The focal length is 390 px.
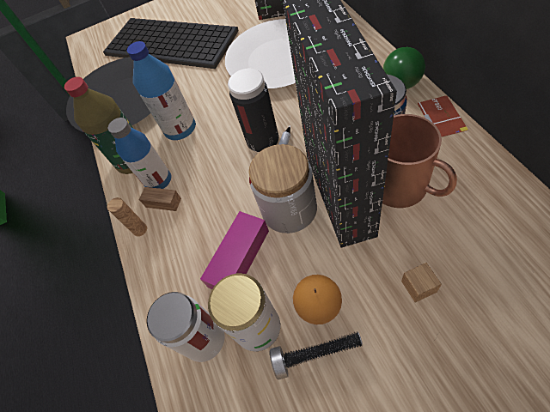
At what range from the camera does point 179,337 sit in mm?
424

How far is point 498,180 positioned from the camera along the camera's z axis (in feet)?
1.942

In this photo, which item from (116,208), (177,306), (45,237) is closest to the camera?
(177,306)

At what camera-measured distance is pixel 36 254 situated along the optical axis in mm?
1831

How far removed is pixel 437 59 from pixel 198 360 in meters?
0.771

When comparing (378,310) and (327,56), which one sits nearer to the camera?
(327,56)

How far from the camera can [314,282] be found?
0.497 metres

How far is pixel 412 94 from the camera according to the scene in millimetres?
709

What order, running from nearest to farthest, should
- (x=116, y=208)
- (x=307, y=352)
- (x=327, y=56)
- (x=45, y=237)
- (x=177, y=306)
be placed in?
(x=327, y=56), (x=177, y=306), (x=307, y=352), (x=116, y=208), (x=45, y=237)

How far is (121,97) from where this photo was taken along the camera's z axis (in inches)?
32.92

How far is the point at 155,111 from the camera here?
0.685 m

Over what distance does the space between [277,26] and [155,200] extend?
1.588 feet

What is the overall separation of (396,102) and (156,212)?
42.4 centimetres

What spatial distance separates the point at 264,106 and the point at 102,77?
46.9cm

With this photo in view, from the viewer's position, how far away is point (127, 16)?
1.007 meters

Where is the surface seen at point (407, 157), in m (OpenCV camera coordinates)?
(0.211, -0.077, 0.618)

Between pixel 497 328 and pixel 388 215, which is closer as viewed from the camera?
pixel 497 328

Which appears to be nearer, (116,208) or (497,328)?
(497,328)

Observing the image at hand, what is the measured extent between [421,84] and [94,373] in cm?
151.1

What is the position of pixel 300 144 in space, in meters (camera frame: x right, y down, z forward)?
(0.045, -0.109, 0.692)

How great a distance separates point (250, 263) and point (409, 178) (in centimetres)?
25.7

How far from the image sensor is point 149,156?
0.628 metres

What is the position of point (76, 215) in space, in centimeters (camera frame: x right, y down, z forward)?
(-97.9, 4.4, 191.4)
